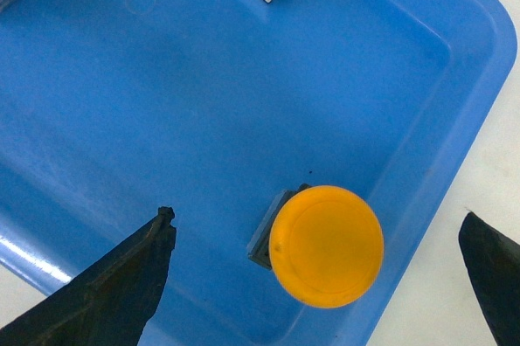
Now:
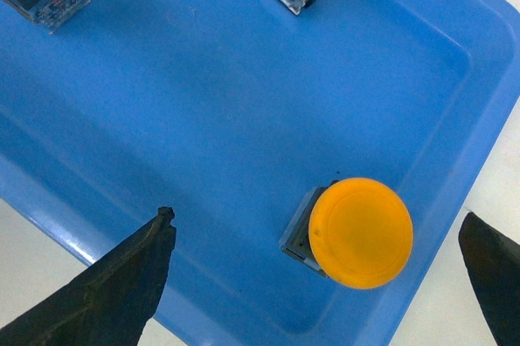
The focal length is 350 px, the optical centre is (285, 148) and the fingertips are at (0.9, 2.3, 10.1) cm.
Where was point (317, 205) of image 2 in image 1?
[280, 216]
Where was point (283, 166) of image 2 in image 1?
[253, 166]
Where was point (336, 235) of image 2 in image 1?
[299, 251]
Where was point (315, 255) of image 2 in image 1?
[276, 273]
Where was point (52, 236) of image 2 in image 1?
out of view
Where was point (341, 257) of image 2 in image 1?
[304, 275]
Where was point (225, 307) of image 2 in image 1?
[187, 319]
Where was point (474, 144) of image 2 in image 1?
[454, 141]
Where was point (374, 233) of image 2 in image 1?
[341, 248]
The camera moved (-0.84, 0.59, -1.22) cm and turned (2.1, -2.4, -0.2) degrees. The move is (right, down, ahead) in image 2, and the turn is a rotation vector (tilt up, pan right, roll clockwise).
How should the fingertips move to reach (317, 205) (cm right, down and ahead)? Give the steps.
Match in image 1: (280, 216)
Lens distortion: small
Corrected for the turn = (280, 216) rotated by (-2.1, 2.4, 0.2) degrees = (294, 229)
Disparity in y = 229 - 205 = 24 px
Pixels from centre = 229 - 148 = 81 px
Depth = (focal length × move down - pixels from centre × move ahead) / disparity = (350 × 0.59 - 81 × (-1.22)) / 24 = (206.5 - (-98.82)) / 24 = 305.32 / 24 = 12.7 cm
Right of the camera = (x - centre x) × depth / focal length = (317 - 285) × 12.7 / 350 = 1.2 cm
Down from the camera = (y - centre y) × depth / focal length = (205 - 148) × 12.7 / 350 = 2.1 cm
Offset = (right, down, depth) - fingertips = (1.2, 2.1, 12.7) - (0.9, 2.3, 10.1) = (0.3, -0.2, 2.6) cm
Between the fingers? no
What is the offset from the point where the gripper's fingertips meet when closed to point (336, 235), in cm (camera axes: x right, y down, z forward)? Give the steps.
Match in image 1: (299, 251)
Lens distortion: small
Corrected for the turn = (299, 251) rotated by (-2.1, 2.4, 0.2) degrees = (314, 265)
Disparity in y = 265 - 235 = 30 px
Pixels from centre = 265 - 148 = 117 px
Depth = (focal length × move down - pixels from centre × move ahead) / disparity = (350 × 0.59 - 117 × (-1.22)) / 30 = (206.5 - (-142.74)) / 30 = 349.24 / 30 = 11.6 cm
Right of the camera = (x - centre x) × depth / focal length = (336 - 285) × 11.6 / 350 = 1.7 cm
Down from the camera = (y - centre y) × depth / focal length = (235 - 148) × 11.6 / 350 = 2.9 cm
Offset = (right, down, depth) - fingertips = (1.7, 2.9, 11.6) - (0.9, 2.3, 10.1) = (0.8, 0.6, 1.5) cm
Between the fingers? maybe
